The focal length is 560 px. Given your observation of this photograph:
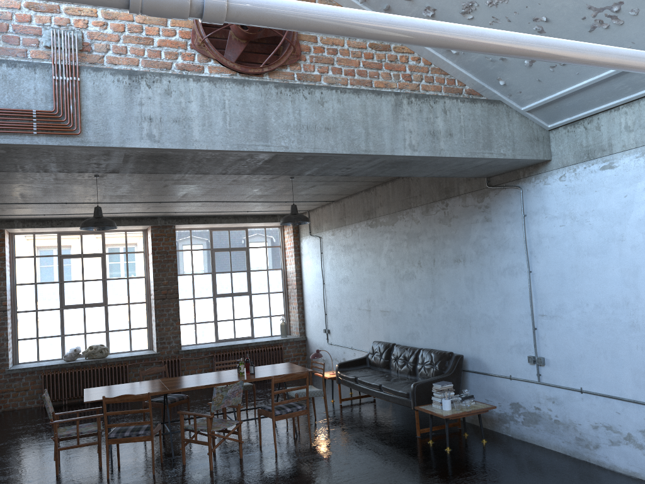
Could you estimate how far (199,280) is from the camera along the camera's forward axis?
13854 millimetres

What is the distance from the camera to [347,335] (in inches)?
463

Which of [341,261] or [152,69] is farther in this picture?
[341,261]

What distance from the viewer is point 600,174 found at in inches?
233

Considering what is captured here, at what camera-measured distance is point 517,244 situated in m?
7.09

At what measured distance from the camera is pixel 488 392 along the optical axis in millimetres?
7700

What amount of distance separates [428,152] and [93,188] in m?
5.57

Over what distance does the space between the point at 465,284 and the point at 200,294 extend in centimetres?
772

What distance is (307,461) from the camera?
6.87m

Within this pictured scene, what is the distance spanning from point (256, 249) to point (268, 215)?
118 centimetres

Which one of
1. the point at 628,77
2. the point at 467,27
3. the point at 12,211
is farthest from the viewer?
the point at 12,211

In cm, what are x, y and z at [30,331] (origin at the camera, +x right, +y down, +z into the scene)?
(-643, 198, 1230)

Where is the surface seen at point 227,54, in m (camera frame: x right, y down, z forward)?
(-0.90, -1.78, 5.31)

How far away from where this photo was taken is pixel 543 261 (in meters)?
6.69

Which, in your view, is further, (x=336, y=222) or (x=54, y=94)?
(x=336, y=222)

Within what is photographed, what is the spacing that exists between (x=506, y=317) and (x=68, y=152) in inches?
218

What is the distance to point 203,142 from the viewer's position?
491cm

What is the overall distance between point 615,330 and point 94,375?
10.3 metres

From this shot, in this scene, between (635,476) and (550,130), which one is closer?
(635,476)

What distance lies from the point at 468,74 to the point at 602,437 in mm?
4176

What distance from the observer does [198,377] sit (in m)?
8.31

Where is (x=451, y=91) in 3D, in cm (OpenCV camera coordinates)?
(142, -167, 617)

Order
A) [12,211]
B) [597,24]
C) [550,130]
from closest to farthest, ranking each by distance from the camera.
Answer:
[597,24] → [550,130] → [12,211]
